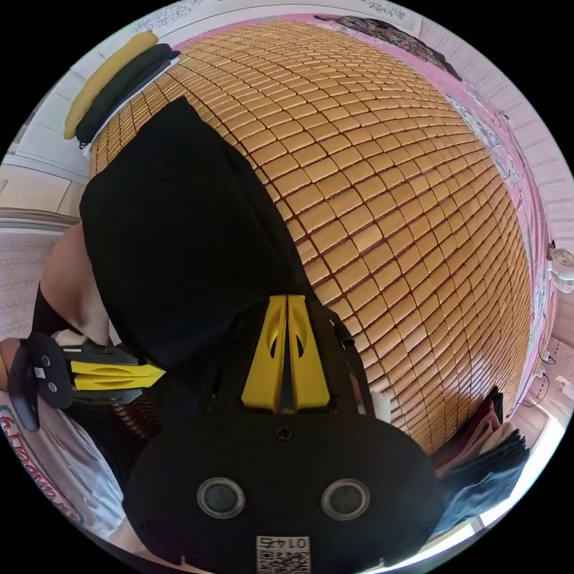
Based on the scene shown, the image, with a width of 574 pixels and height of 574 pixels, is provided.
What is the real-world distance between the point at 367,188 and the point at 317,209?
7.6 centimetres

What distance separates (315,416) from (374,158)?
28.4cm

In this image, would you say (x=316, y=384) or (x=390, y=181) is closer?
(x=316, y=384)

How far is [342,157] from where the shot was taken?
0.188 meters

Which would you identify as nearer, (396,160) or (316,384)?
(316,384)

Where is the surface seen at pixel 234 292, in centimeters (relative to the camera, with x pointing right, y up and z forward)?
(-5.6, -0.6, 17.8)

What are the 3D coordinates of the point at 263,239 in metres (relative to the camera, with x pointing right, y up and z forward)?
(-0.025, 0.050, 0.178)

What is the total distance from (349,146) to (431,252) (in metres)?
0.186

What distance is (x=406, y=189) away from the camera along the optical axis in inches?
7.44

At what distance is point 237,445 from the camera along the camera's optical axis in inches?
1.47

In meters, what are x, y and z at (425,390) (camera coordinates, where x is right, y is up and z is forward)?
(0.229, -0.165, 0.199)

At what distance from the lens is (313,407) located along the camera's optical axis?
55 millimetres

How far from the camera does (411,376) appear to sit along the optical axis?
0.200 metres

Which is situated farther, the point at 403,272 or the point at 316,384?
the point at 403,272

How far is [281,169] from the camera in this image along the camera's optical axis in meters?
0.189

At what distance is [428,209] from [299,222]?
0.196 meters

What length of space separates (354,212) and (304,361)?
18.8 cm

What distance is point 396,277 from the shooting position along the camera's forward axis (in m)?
0.195

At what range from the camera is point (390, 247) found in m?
0.194

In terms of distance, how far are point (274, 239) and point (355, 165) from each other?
0.499ft

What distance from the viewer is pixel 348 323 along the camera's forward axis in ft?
0.651
